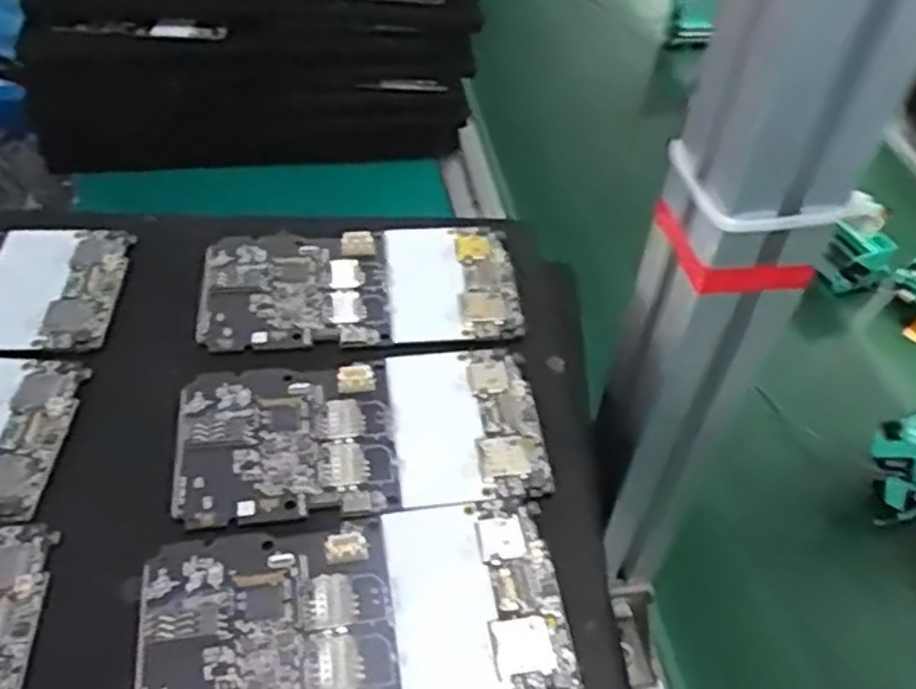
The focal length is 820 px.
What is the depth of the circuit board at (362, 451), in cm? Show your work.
Edges: (173, 461), (541, 429)
Actual size ≈ 13.5 cm
Size in pixels = √((541 - 173)² + (461 - 429)²) = 369 px
Distance from the camera = focal length · actual size / size in pixels = 820 · 13.5 / 369 = 30.0 cm
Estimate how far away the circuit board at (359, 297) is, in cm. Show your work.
Edges: (199, 298), (517, 285)
Actual size ≈ 13.4 cm
Size in pixels = √((517 - 199)² + (298 - 285)²) = 318 px
Distance from the camera = focal length · actual size / size in pixels = 820 · 13.4 / 318 = 34.6 cm
